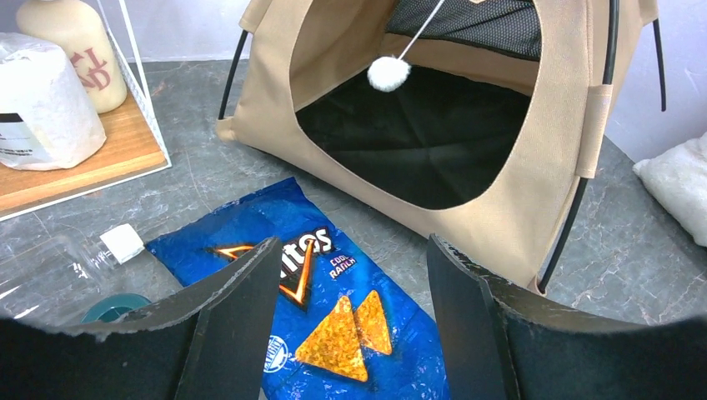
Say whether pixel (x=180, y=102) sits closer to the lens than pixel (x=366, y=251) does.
No.
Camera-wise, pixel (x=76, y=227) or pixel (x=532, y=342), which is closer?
Pixel (x=532, y=342) is in front.
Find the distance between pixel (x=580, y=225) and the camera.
52.5 cm from the camera.
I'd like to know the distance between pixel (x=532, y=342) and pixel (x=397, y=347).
My estimate is 29.6 cm.
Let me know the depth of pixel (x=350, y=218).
That's 45.5 cm.
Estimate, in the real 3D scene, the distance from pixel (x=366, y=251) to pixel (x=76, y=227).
Estimated: 31.5 cm.
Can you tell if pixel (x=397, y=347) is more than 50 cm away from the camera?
No.
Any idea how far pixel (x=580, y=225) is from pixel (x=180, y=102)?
They're about 61.6 cm apart.
